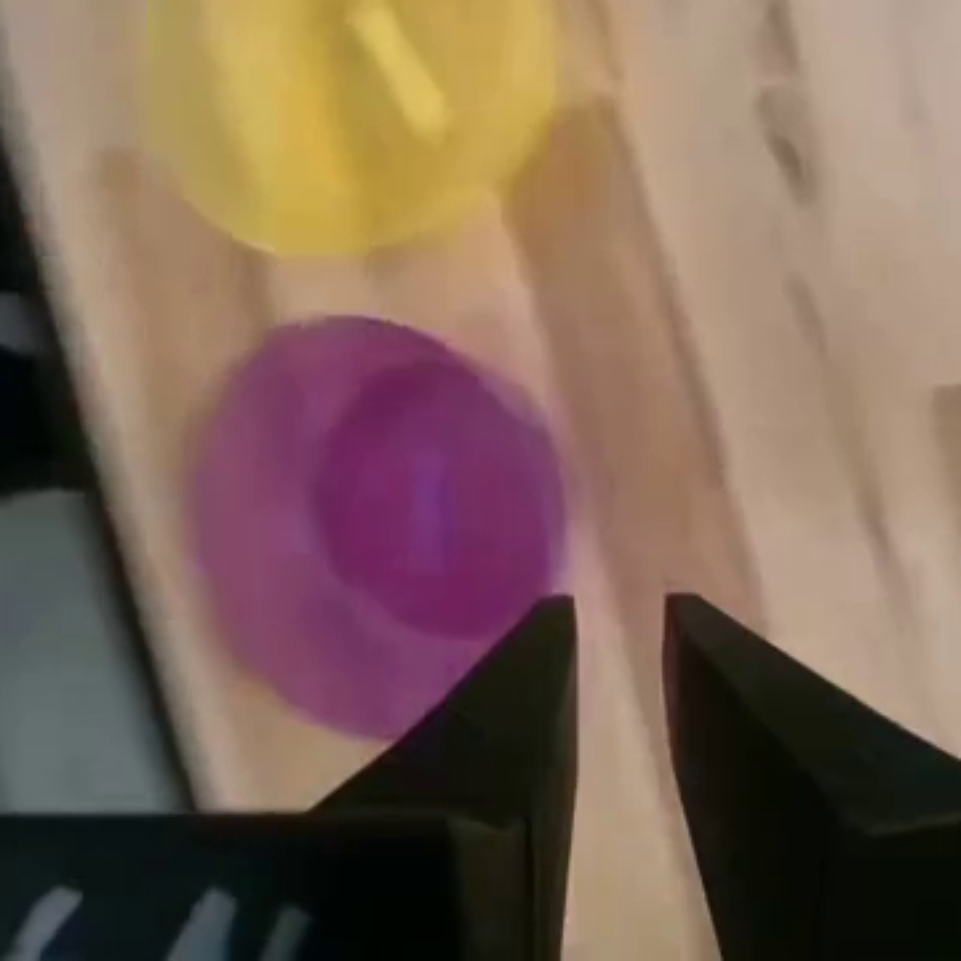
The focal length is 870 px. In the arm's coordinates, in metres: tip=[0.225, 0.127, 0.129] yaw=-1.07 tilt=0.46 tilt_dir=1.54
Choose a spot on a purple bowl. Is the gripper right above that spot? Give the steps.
Purple bowl: at (377, 521)
Where the gripper would land: (789, 491)
Error right in the image ≈ -0.130 m
Error up in the image ≈ -0.018 m
Image right, in the arm's axes = (cos(yaw), sin(yaw)) = (cos(-1.07), sin(-1.07)) = (0.480, -0.877)
Image up, in the arm's axes = (-sin(yaw), cos(yaw)) = (0.877, 0.480)
Move = error right * image right + error up * image up = -0.130 * (0.480, -0.877) + (-0.018) * (0.877, 0.480) = (-0.078, 0.105) m
Goal = tip + move = (0.225, 0.127) + (-0.078, 0.105) = (0.147, 0.232) m
Distance to move = sqrt((-0.078)^2 + 0.105^2) = 0.131 m
Lined up (within 0.02 m)? 0.131 >= 0.02, so no
